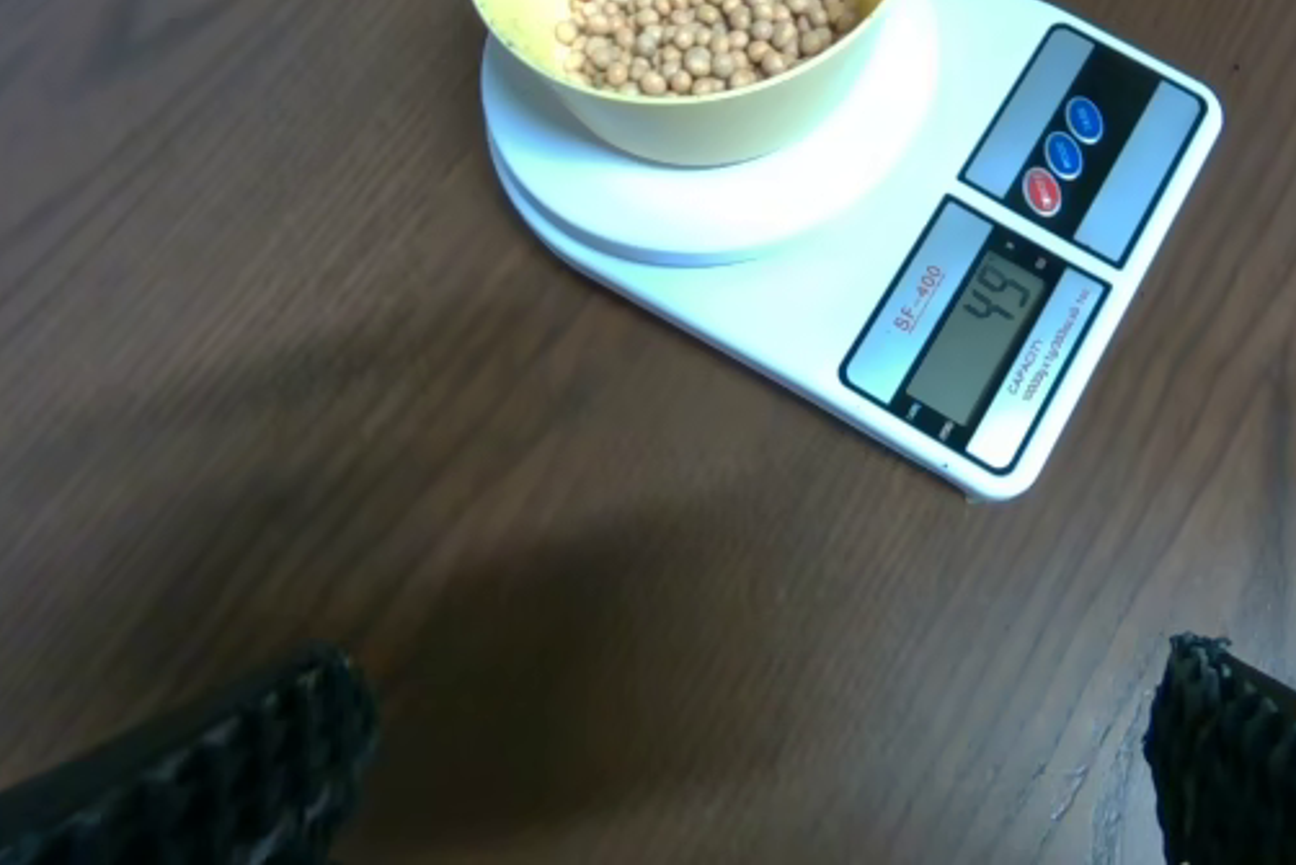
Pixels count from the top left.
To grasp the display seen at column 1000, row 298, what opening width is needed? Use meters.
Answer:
0.020 m
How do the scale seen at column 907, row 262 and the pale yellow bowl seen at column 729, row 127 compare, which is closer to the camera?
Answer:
the pale yellow bowl
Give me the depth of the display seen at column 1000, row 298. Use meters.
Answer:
0.243 m
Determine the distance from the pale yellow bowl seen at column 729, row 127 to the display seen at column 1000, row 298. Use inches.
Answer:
3.6 in
